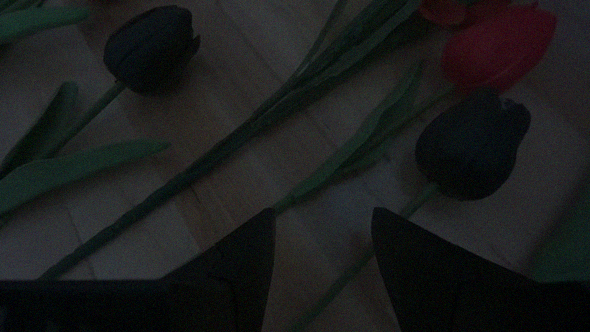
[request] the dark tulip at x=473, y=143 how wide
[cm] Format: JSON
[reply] {"value_cm": 4.2}
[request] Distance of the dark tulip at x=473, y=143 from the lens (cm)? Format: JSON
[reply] {"value_cm": 10.8}
